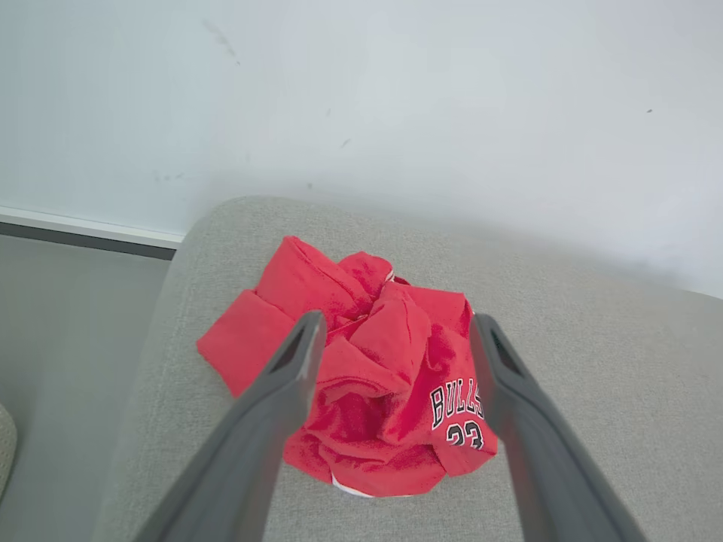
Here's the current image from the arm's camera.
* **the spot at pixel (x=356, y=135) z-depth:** 43.8cm.
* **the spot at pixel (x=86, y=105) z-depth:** 42.0cm.
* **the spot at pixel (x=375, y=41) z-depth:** 35.6cm.
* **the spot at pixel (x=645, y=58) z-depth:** 34.5cm.
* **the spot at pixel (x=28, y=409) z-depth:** 48.0cm.
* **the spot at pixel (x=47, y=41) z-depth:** 37.0cm.
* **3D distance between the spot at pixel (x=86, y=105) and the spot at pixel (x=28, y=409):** 38.2cm.
